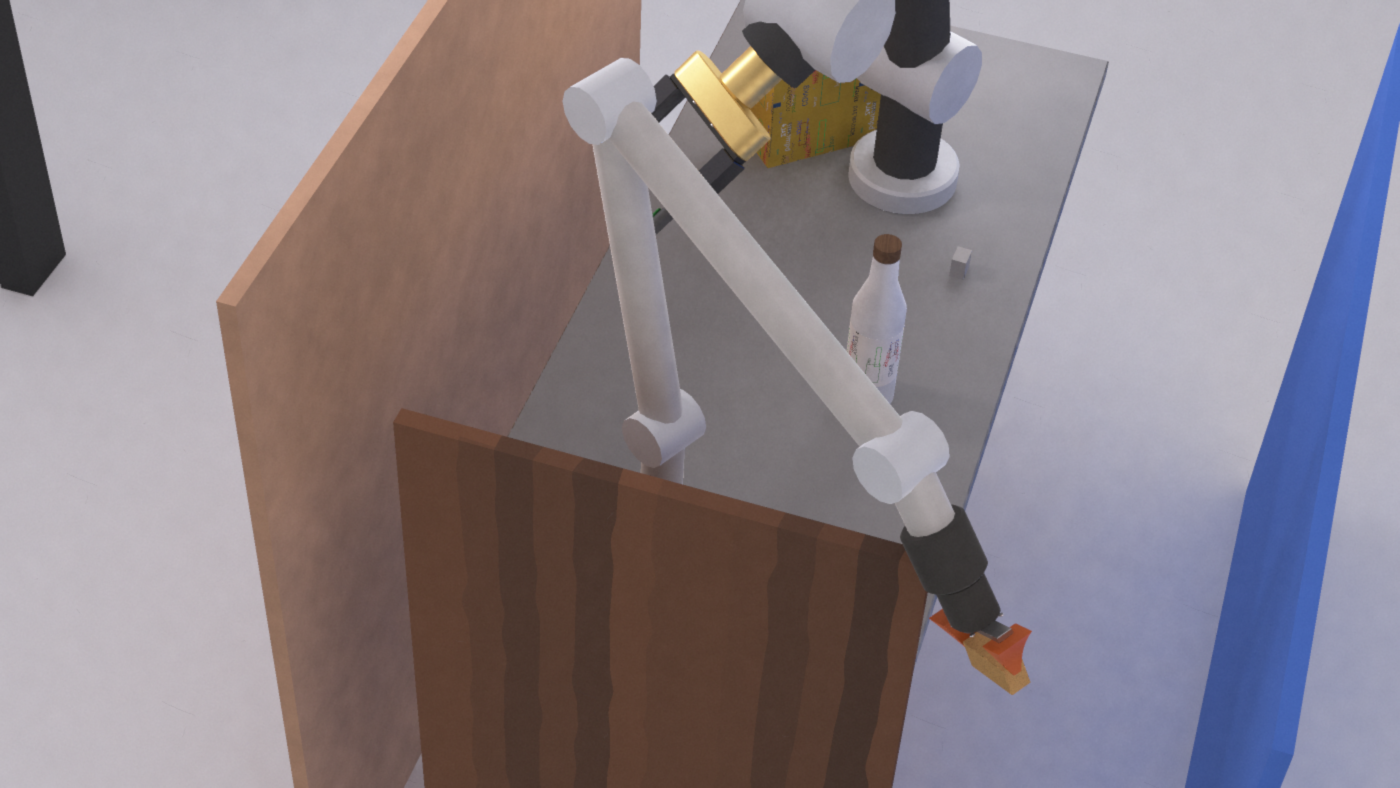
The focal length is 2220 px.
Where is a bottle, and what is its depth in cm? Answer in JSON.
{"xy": [879, 318], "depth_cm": 243.1}
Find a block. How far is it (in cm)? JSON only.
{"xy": [960, 263], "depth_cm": 267.7}
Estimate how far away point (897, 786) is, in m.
3.083
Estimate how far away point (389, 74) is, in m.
2.328
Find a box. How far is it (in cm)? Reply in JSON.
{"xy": [993, 665], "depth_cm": 201.6}
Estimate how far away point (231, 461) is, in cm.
345.1
